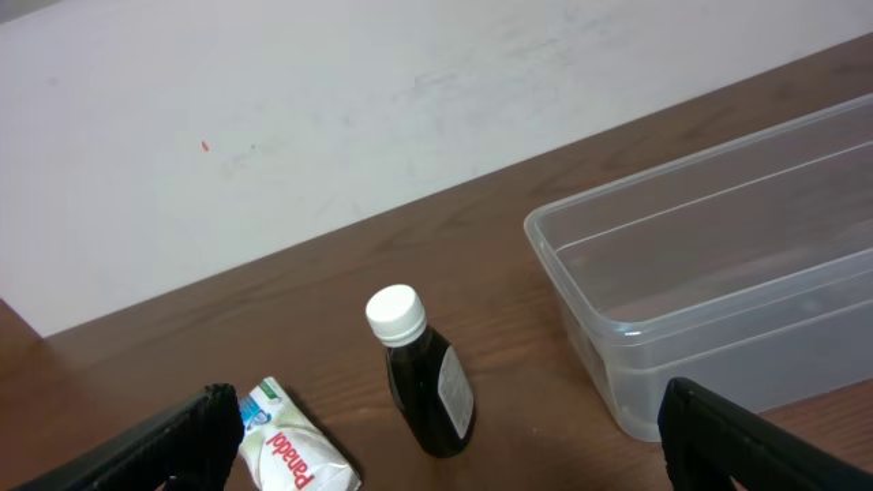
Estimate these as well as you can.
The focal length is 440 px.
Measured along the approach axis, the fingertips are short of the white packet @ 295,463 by eleven centimetres.
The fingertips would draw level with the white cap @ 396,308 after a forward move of thirteen centimetres.
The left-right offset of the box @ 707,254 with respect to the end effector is twenty centimetres right.
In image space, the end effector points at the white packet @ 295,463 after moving down.
